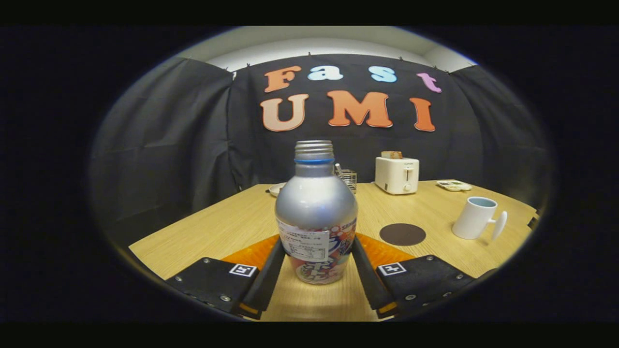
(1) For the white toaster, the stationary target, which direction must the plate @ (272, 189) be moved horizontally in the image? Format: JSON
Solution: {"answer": "right"}
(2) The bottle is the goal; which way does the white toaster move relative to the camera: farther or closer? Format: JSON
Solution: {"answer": "closer"}
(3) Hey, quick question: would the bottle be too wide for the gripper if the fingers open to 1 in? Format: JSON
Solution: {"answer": true}
